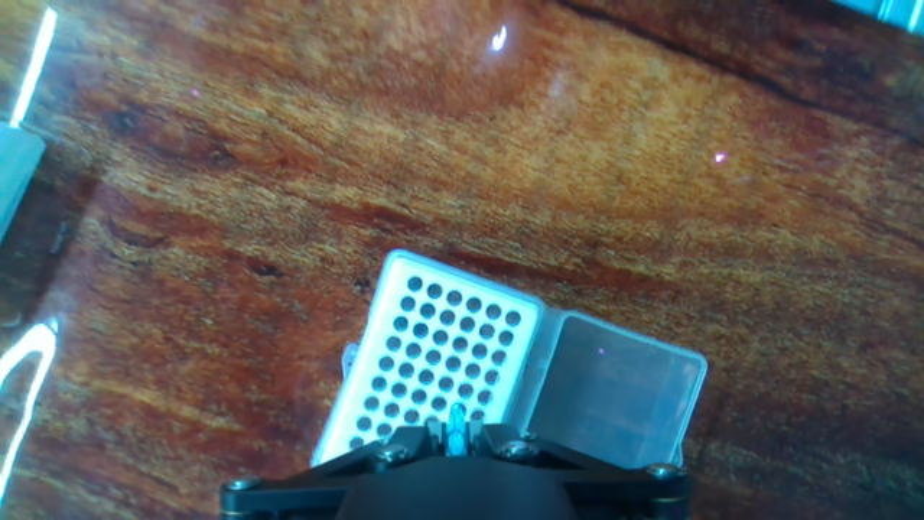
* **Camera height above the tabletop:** 0.384 metres.
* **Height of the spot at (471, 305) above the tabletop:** 0.057 metres.
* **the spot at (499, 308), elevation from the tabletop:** 0.058 metres.
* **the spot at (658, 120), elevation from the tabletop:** 0.000 metres.
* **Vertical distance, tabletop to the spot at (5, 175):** 0.018 metres.
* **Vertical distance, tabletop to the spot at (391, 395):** 0.057 metres.
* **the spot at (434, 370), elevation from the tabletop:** 0.057 metres.
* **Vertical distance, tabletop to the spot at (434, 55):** 0.000 metres.
